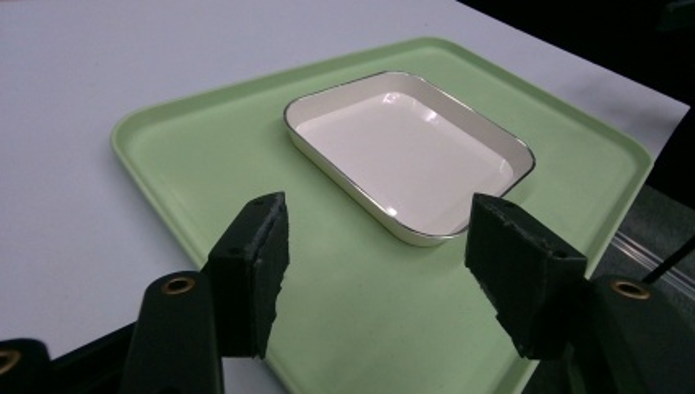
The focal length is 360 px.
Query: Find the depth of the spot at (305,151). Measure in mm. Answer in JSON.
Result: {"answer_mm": 248}
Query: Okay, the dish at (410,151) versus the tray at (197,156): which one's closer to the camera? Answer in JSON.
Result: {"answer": "tray"}
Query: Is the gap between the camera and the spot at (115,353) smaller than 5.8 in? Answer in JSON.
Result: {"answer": true}
